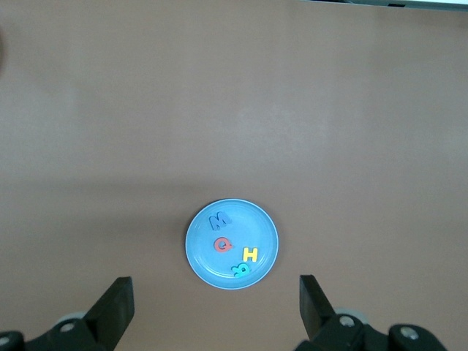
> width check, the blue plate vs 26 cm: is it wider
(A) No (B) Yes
A
